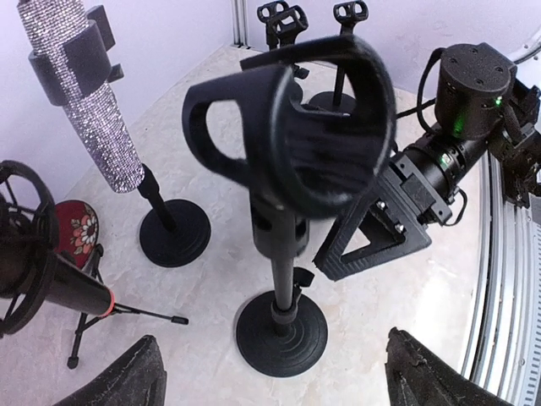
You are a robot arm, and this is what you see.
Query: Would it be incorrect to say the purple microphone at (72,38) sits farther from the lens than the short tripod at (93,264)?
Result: yes
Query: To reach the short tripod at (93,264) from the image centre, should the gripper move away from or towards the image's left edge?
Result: towards
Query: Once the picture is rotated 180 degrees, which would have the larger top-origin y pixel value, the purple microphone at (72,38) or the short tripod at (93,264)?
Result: the purple microphone
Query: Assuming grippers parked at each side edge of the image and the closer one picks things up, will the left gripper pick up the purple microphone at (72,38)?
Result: yes
